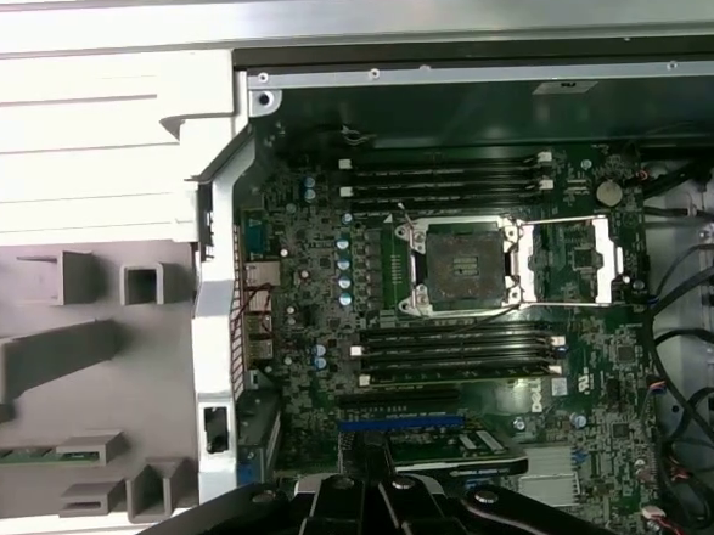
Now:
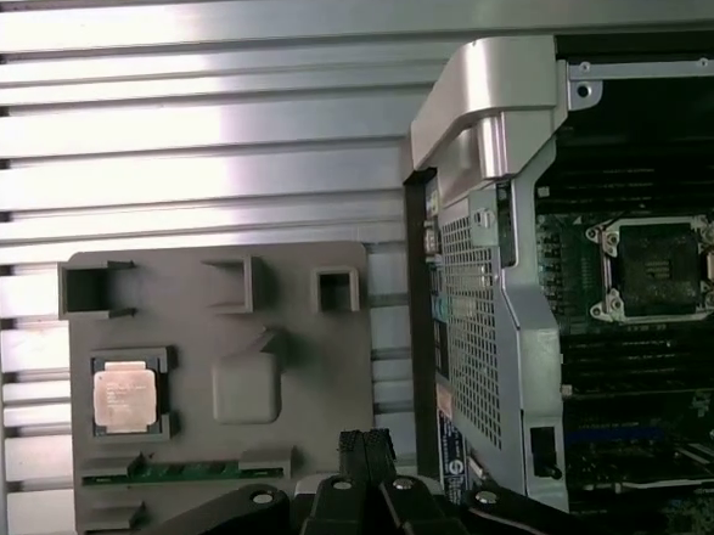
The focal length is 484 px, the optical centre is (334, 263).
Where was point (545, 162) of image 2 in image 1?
[243, 164]
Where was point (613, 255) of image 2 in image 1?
[421, 252]
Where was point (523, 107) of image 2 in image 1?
[204, 115]
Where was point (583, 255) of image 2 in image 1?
[393, 253]
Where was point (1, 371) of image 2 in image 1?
out of view
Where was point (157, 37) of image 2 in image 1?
out of view
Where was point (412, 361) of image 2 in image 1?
hidden
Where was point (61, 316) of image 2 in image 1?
out of view
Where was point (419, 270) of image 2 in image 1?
hidden
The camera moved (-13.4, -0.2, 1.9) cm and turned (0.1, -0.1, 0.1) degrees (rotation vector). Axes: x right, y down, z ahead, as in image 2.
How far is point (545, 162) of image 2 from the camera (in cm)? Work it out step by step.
In image 1: (243, 164)
Lens distortion: small
With the camera's turn undone = (243, 164) rotated by (-0.1, 0.1, -0.1) degrees = (244, 165)
Shift in x = 244 - 545 = -301 px
Pixels from centre = 244 - 334 = -90 px
Depth = (focal length × move right - pixels from centre × move ahead) / shift = (484 × (-13.4) - (-90) × 1.9) / (-301) = (-6485.6 - (-171)) / (-301) = -6314.6 / (-301) = 21.0 cm
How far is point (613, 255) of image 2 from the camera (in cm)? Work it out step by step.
In image 1: (421, 252)
Lens distortion: small
With the camera's turn undone = (421, 252) rotated by (-0.1, 0.1, -0.1) degrees = (422, 253)
Shift in x = 422 - 613 = -191 px
Pixels from centre = 422 - 334 = 88 px
Depth = (focal length × move right - pixels from centre × move ahead) / shift = (484 × (-13.4) - 88 × 1.9) / (-191) = (-6485.6 - 167.2) / (-191) = -6652.8 / (-191) = 34.8 cm
